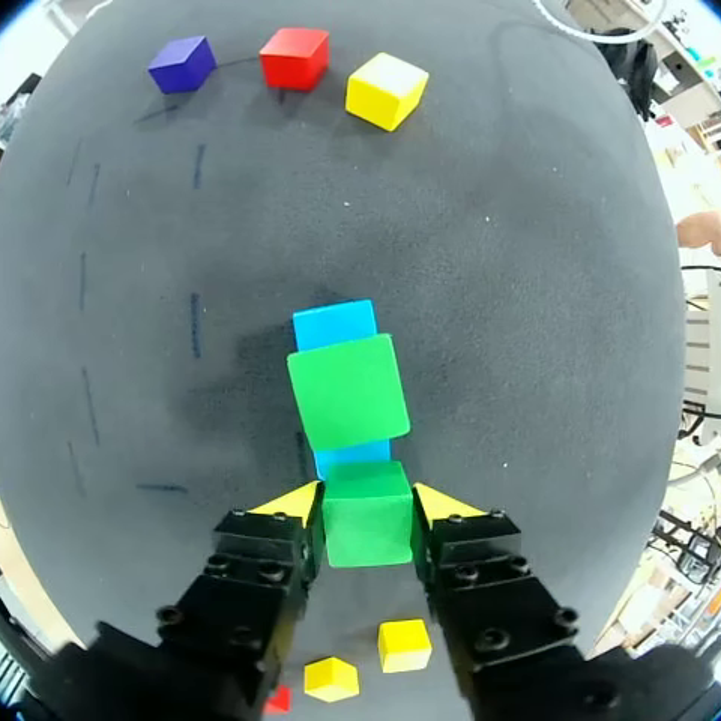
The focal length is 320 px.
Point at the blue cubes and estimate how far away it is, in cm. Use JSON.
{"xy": [335, 325], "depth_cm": 11.6}
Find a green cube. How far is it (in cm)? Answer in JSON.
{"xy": [368, 526], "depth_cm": 9.8}
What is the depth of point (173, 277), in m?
0.13
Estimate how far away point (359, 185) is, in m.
0.14
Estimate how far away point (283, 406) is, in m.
0.15
